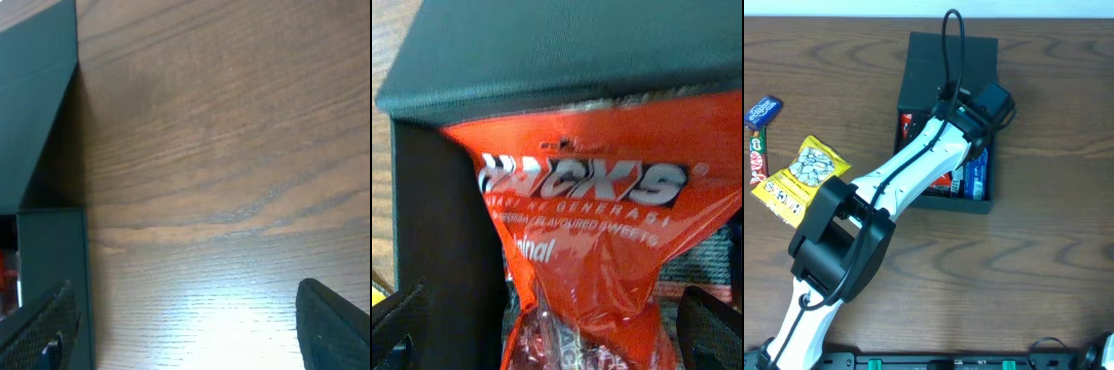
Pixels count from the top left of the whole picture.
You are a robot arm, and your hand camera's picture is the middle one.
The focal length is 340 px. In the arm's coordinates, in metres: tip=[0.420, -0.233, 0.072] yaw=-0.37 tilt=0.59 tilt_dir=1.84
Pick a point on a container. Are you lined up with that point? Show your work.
Container: pixel (434, 195)
Going straight down, the gripper lands at: (571, 283)
Gap right in the image ≈ -0.060 m
Gap up in the image ≈ 0.029 m
Image right, in the arm's axes = (cos(yaw), sin(yaw)) = (cos(-0.37), sin(-0.37)) = (0.932, -0.362)
Image up, in the arm's axes = (-sin(yaw), cos(yaw)) = (0.362, 0.932)
Move = gap right * image right + gap up * image up = -0.060 * (0.932, -0.362) + 0.029 * (0.362, 0.932) = (-0.045, 0.049) m
New position = tip + move = (0.420, -0.233) + (-0.045, 0.049) = (0.375, -0.184) m
Distance to move = sqrt((-0.045)^2 + 0.049^2) = 0.067 m
Lined up (within 0.02 m)? 0.067 >= 0.02, so no
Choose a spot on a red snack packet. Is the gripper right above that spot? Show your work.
Red snack packet: pixel (619, 205)
Going straight down, the gripper lands at: (571, 283)
Gap right in the image ≈ 0.016 m
Gap up in the image ≈ 0.026 m
Image right, in the arm's axes = (cos(yaw), sin(yaw)) = (cos(-0.37), sin(-0.37)) = (0.932, -0.362)
Image up, in the arm's axes = (-sin(yaw), cos(yaw)) = (0.362, 0.932)
Move = gap right * image right + gap up * image up = 0.016 * (0.932, -0.362) + 0.026 * (0.362, 0.932) = (0.024, 0.018) m
New position = tip + move = (0.420, -0.233) + (0.024, 0.018) = (0.444, -0.215) m
Distance to move = sqrt(0.024^2 + 0.018^2) = 0.030 m
Lined up (within 0.02 m)? 0.030 >= 0.02, so no
